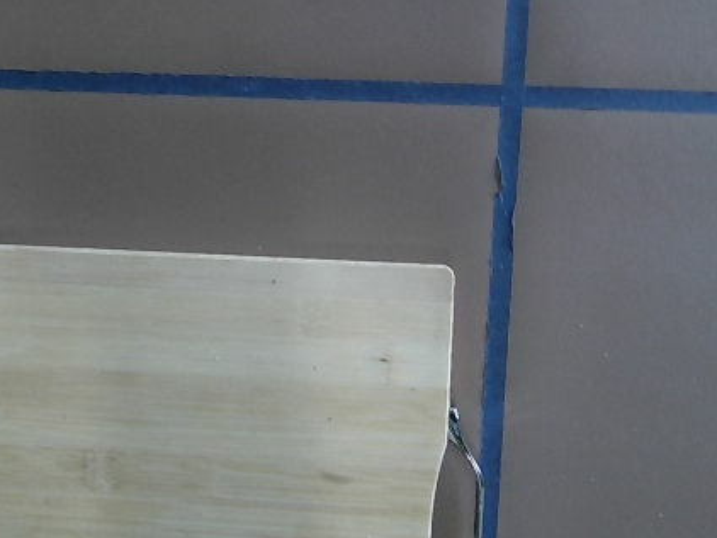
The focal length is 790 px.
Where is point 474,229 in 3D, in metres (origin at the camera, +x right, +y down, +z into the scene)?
(0.054, -0.018, 0.365)

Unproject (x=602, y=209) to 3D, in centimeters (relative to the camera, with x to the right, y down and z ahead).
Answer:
(11.2, -2.8, 36.4)

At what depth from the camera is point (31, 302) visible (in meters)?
0.36

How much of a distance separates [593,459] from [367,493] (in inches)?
4.20

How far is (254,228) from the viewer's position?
1.206ft

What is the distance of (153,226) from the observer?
36.8 centimetres

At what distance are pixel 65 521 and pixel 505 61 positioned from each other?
294mm

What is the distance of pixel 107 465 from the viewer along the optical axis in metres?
0.36

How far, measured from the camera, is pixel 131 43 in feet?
1.19

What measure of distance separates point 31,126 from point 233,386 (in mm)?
156

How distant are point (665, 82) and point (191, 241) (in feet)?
0.76

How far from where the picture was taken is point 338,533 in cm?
36.4

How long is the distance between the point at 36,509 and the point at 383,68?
26.0 cm

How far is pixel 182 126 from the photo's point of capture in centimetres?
36.5

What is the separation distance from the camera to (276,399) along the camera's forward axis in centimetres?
36.0

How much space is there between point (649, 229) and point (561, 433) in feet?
0.34

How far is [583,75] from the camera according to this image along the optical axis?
359 mm

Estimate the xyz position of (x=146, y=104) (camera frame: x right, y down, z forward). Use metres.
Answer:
(-0.099, -0.077, 0.364)
